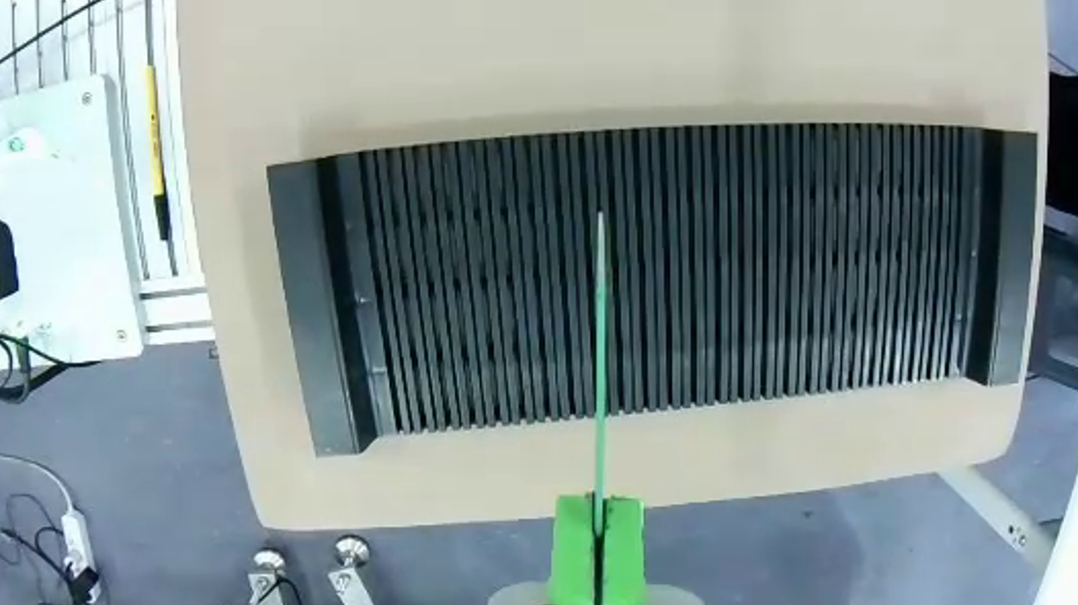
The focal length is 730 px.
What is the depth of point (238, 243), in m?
0.427
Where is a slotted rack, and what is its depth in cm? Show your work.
Position in the image: (749, 271)
Edge pixels: (647, 127), (678, 408)
Size in the image = √((678 - 647)² + (408 - 127)²) = 283 px
Physical size ≈ 17.7 cm
Distance from the camera = focal length × physical size / size in the image = 730 × 17.7 / 283 = 45.7 cm
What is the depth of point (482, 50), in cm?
41.0
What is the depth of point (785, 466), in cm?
51.6
